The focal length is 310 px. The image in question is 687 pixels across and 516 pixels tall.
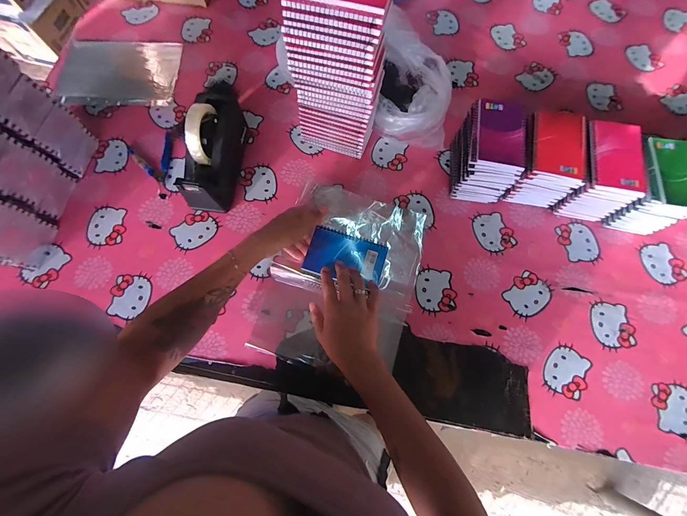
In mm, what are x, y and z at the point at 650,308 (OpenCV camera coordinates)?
(566, 93, 565)

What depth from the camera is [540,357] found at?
538 millimetres

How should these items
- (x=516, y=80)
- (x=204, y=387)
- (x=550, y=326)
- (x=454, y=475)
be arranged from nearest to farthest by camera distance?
(x=454, y=475)
(x=550, y=326)
(x=516, y=80)
(x=204, y=387)

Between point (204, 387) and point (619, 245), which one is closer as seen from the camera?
point (619, 245)

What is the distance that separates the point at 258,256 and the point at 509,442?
1.441m

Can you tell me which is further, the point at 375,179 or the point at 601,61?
the point at 601,61

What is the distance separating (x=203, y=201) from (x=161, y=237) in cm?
10.6

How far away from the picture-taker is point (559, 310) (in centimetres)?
56.0

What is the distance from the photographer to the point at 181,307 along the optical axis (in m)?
0.397

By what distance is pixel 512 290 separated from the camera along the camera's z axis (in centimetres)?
57.0

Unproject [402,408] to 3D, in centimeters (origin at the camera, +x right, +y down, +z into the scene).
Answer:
(7.7, 19.5, 39.7)

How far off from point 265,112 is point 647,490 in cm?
206.3

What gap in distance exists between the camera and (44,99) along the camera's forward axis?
52.9cm

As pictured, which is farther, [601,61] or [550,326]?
[601,61]

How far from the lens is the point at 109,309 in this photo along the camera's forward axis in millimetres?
554

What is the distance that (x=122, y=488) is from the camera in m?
0.193

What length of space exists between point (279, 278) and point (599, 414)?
59.5 centimetres

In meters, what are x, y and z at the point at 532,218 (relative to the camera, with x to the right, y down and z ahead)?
(0.376, -0.079, 0.611)

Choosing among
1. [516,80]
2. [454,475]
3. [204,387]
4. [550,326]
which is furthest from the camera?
[204,387]

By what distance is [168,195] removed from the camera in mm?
622

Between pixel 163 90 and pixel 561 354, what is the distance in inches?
39.45

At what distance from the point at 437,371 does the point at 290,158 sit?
1.653 feet

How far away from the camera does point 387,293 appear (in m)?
0.555
